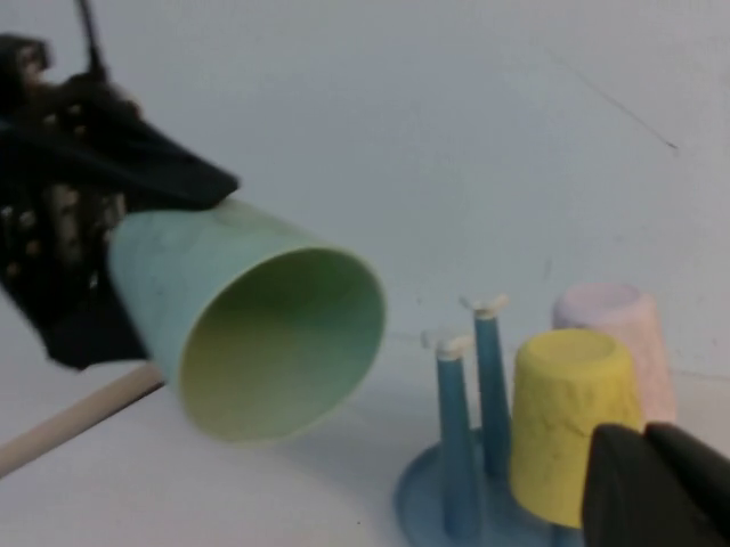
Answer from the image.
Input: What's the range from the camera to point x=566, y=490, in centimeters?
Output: Approx. 36.3cm
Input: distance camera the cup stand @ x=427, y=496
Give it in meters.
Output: Approx. 0.498m
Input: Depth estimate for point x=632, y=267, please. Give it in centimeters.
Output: Approx. 61.7cm
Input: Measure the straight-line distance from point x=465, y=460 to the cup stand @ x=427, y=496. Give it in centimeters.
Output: Approx. 6.9cm
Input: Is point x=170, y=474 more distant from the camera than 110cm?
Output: No
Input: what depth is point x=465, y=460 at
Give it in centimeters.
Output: Approx. 44.4cm
